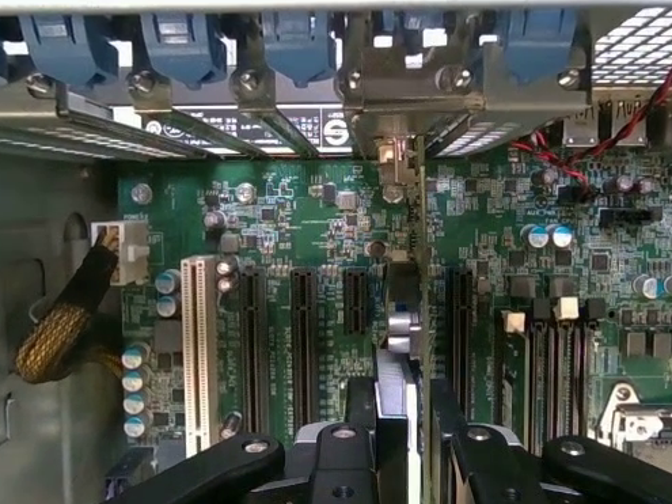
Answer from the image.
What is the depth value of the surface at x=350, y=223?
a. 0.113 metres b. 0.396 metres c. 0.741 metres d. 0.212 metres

d

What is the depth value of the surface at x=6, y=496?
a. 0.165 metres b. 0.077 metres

a

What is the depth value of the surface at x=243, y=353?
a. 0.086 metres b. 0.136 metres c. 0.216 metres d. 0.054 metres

c

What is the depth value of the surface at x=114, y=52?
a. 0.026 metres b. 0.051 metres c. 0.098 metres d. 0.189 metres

c

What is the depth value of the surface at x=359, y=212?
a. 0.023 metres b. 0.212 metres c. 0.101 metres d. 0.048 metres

b

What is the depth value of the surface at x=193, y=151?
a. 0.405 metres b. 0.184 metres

b

